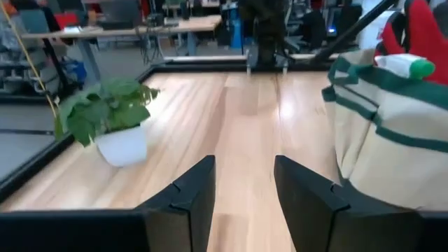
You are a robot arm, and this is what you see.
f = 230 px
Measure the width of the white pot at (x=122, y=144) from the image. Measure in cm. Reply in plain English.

The physical width of the white pot at (x=122, y=144) comes out to 6.4 centimeters.

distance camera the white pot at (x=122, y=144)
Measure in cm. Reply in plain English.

The photo places the white pot at (x=122, y=144) at a depth of 33.8 centimeters.

